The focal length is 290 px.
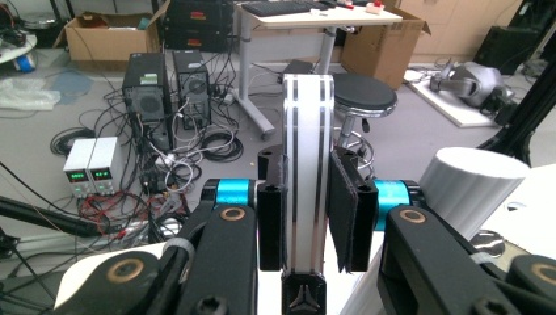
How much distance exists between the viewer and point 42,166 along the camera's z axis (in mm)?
1297

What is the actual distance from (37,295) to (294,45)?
64.81 inches

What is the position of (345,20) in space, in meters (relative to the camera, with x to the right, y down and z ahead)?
(0.303, -0.619, 1.280)

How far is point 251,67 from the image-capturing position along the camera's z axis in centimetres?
233.3

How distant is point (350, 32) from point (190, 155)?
1.59m

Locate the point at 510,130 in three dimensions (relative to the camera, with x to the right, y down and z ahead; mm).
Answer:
(991, -115, 1204)

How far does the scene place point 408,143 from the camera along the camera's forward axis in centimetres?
172.5

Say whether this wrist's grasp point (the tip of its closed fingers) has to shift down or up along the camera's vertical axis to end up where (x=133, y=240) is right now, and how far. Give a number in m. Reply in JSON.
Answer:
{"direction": "down", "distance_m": 0.292}

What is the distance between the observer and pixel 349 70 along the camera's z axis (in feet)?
8.03

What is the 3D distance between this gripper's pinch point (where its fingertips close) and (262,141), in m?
1.47

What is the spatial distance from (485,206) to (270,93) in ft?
6.56

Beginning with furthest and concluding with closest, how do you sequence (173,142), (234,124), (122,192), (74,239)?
1. (234,124)
2. (173,142)
3. (122,192)
4. (74,239)

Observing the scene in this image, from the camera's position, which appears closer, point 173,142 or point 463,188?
point 463,188

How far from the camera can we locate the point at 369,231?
0.244 ft

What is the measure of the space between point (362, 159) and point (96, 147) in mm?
1230

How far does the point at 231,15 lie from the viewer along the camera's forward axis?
7.550ft

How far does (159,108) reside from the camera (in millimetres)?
1274

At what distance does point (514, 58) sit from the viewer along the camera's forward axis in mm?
2673

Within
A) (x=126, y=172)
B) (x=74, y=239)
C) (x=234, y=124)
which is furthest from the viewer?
(x=234, y=124)

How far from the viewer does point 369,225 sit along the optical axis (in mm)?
74

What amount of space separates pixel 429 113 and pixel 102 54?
7.803 ft

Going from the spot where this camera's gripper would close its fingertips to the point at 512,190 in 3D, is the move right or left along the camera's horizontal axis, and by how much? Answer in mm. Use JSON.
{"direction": "right", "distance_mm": 49}

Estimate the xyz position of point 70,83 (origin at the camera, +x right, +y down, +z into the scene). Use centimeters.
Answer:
(-138.6, -49.3, 187.9)

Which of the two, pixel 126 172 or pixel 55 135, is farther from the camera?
pixel 55 135

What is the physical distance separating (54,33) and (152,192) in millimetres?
1936

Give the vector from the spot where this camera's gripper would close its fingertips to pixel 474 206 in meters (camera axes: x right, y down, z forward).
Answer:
(0.040, 0.005, -0.042)
